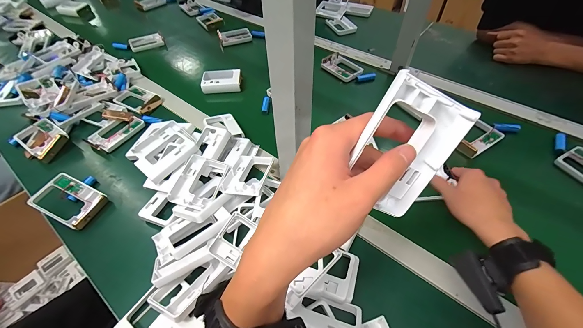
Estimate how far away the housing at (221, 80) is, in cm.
66.0
